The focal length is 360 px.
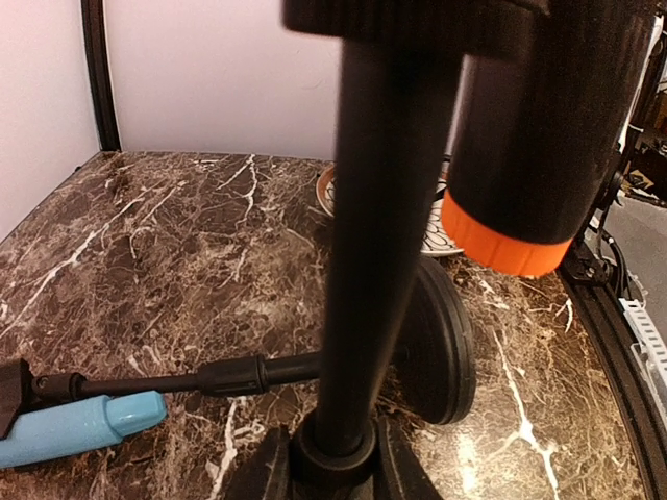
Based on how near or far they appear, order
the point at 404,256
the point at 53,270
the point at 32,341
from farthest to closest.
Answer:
the point at 53,270 > the point at 32,341 > the point at 404,256

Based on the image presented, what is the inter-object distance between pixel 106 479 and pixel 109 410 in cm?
5.7

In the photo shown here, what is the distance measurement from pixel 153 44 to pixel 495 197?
648 mm

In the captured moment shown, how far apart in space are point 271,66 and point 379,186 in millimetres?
572

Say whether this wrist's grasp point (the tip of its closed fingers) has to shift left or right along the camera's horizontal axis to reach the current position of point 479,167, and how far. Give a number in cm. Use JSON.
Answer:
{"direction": "right", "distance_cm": 2.7}

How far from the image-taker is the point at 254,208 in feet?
1.384

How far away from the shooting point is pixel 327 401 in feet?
0.207

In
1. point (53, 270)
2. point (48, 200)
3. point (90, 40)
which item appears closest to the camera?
point (53, 270)

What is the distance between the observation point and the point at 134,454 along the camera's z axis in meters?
0.190

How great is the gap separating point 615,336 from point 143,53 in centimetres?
80.4

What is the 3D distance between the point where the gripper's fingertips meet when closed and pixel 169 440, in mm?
171

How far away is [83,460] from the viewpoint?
177 millimetres

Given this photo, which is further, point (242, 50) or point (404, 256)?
point (242, 50)

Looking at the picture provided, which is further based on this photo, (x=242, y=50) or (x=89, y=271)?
(x=242, y=50)

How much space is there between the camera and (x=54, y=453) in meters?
0.153

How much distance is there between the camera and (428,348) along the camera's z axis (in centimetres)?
18.3

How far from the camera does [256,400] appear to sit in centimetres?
23.7

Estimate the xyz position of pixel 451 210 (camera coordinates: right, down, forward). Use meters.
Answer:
(0.027, -0.009, 0.073)

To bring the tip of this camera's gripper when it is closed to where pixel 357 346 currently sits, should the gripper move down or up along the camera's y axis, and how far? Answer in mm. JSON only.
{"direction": "up", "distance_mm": 40}

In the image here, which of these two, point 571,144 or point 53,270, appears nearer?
point 571,144

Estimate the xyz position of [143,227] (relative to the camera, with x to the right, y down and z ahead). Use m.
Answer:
(-0.211, -0.028, 0.379)

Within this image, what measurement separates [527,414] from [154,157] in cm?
59.4

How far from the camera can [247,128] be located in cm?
59.3

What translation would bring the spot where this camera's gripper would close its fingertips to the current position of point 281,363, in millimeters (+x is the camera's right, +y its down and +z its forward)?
(-28, 13, 114)

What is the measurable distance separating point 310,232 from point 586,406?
0.329 metres

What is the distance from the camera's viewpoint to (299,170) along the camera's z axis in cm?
50.8

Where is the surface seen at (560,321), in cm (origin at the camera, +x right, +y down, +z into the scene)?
(24.2, 7.1, 30.8)
